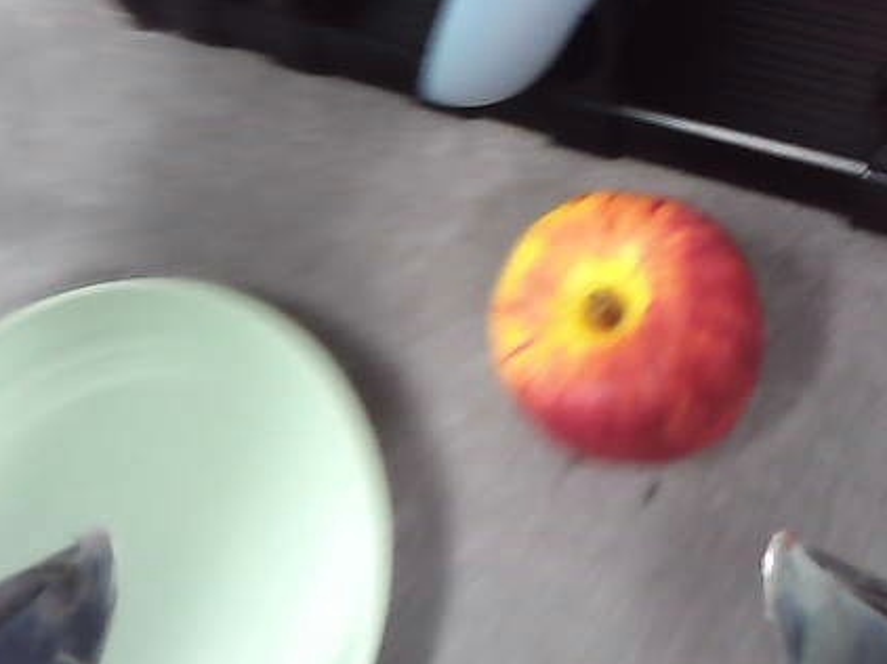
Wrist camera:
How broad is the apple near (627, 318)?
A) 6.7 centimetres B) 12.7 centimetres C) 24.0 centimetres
A
